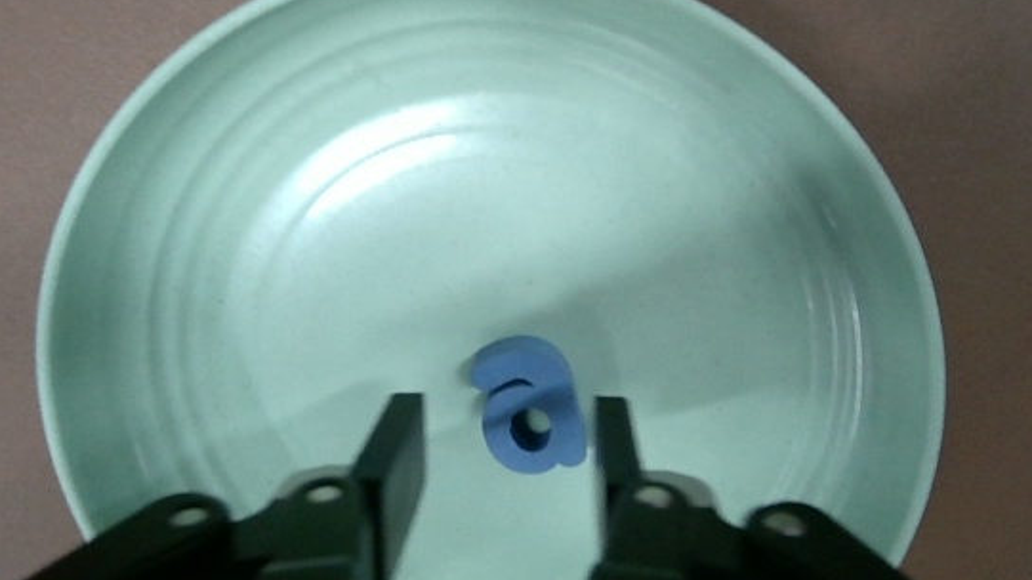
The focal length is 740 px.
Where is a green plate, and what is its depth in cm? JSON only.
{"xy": [426, 153], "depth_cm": 17.4}
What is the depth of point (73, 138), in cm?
18.1
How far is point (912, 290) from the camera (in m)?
0.152
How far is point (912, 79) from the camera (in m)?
0.171
